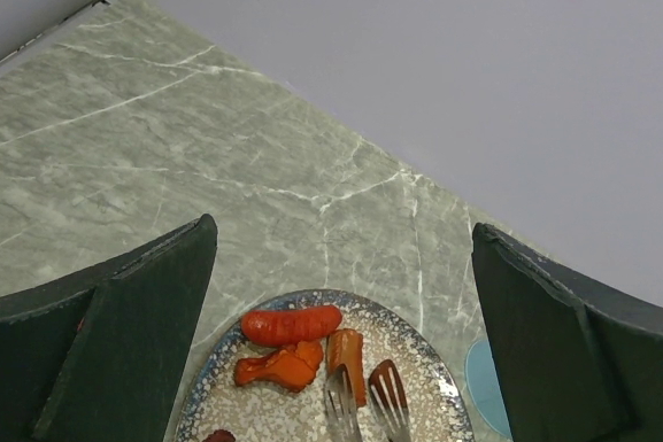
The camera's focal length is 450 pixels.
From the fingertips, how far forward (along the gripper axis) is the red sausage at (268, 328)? 5.1 cm
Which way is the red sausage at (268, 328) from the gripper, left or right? Left
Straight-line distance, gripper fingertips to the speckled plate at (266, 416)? 26.4 cm
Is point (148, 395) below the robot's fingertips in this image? Yes
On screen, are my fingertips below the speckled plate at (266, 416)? No
